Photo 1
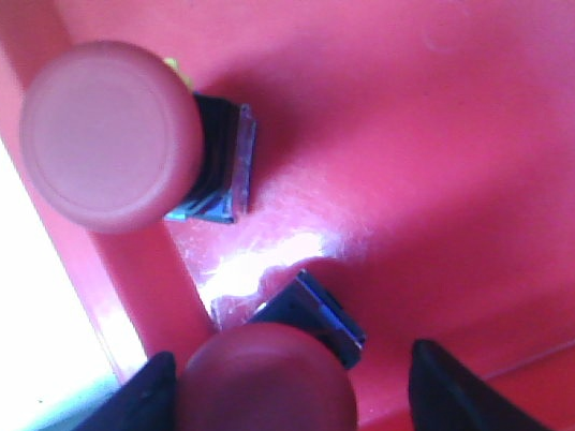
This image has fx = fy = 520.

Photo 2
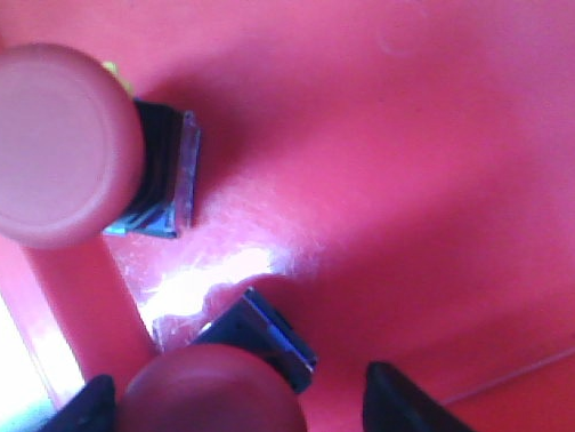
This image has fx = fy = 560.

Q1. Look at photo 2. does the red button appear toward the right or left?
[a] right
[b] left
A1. [b] left

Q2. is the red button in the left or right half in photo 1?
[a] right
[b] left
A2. [b] left

